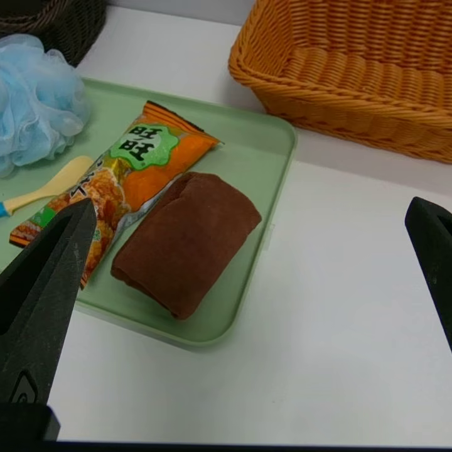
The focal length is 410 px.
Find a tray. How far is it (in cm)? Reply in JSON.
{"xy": [251, 161], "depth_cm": 44.7}
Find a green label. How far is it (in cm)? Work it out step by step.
Location: (145, 145)
Endpoints: (125, 134), (169, 158)
Span in the image = √((169 - 125)² + (158 - 134)²) = 50 px
Real span ≈ 5.1 cm
Depth = focal length · real span / span in the image = 410 · 5.1 / 50 = 41.8 cm
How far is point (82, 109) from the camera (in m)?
0.443
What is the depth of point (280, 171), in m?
0.437
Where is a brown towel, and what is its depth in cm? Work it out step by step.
Location: (181, 247)
Endpoints: (147, 294), (227, 184)
Span in the image = √((227 - 147)² + (294 - 184)²) = 136 px
Real span ≈ 11.8 cm
Depth = focal length · real span / span in the image = 410 · 11.8 / 136 = 35.6 cm
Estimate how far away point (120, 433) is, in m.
0.325
